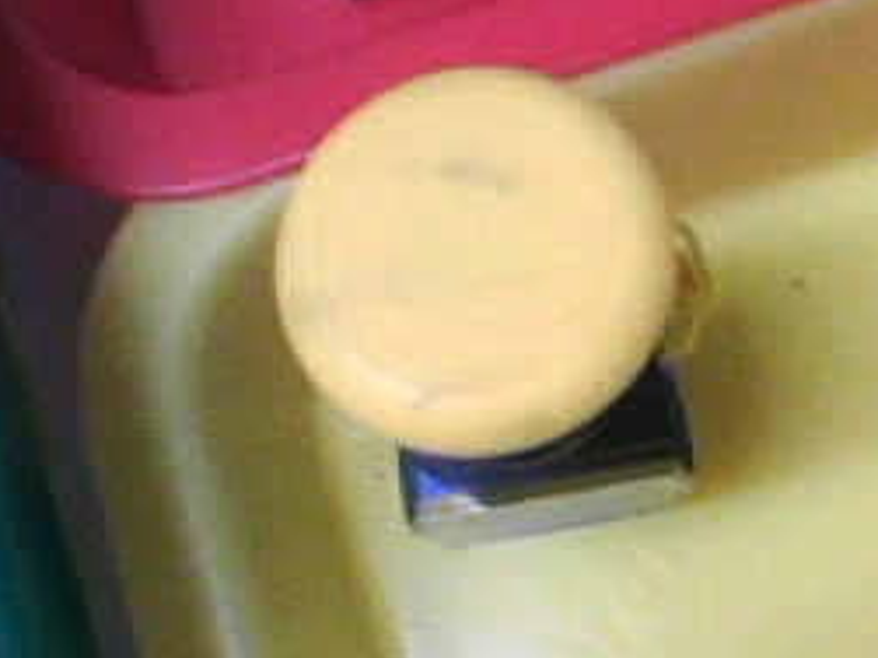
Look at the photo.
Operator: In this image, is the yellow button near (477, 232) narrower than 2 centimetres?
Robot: Nope
